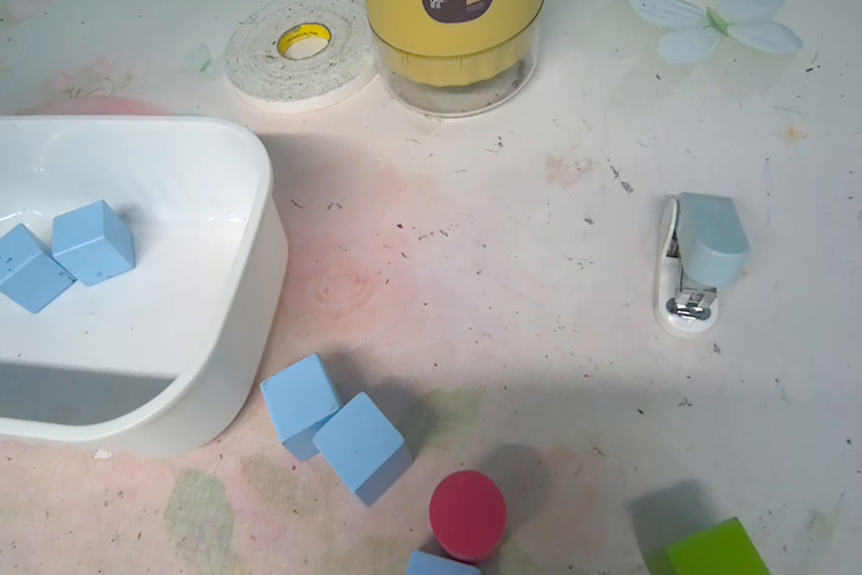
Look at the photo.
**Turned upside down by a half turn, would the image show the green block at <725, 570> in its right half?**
No.

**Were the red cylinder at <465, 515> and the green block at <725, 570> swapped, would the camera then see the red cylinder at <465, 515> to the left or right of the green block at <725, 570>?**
Right.

